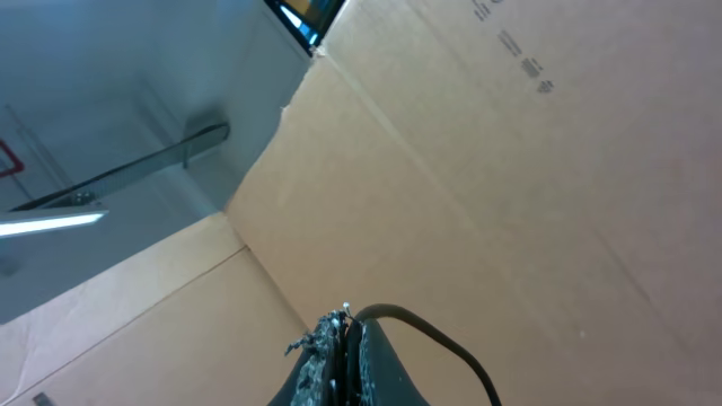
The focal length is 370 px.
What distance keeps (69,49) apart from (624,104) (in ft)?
12.60

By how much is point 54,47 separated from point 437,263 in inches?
142.01

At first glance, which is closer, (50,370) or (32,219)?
(50,370)

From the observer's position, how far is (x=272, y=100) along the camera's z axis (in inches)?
140.76

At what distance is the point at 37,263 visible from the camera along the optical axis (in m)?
3.40

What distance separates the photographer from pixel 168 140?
14.161 feet

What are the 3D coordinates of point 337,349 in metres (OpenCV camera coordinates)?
(-0.004, 0.030, 0.074)

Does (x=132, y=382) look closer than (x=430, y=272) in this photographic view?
No

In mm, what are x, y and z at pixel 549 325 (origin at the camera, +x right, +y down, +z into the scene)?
(271, 175, 513)

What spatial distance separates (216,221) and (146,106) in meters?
3.68

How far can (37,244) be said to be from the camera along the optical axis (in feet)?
11.37

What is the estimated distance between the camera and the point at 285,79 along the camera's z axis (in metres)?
3.34

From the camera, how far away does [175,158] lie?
4323mm

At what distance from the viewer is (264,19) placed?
314.2cm

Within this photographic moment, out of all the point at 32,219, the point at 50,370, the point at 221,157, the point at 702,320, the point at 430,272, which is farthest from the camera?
the point at 221,157

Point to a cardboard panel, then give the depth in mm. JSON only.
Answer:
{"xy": [508, 169], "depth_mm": 445}

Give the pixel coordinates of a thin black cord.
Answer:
(428, 332)

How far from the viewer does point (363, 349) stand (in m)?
0.07

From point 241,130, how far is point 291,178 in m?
3.65
